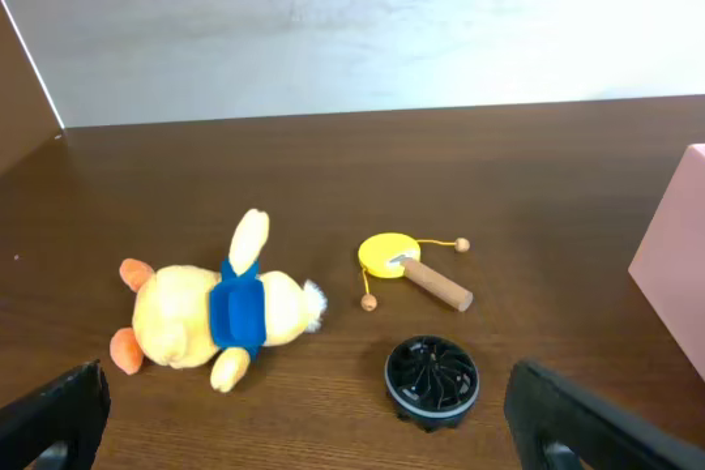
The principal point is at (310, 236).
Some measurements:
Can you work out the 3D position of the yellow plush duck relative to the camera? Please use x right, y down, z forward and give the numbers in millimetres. (-47, 46, 261)
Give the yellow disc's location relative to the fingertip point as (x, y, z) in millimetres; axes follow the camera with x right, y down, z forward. (62, -25, 251)
